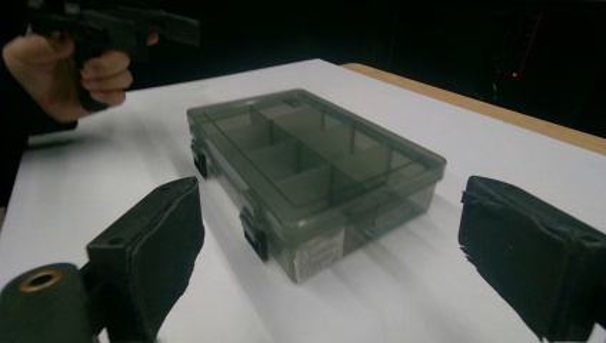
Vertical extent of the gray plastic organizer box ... 0.05 m
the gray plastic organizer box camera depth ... 0.22 m
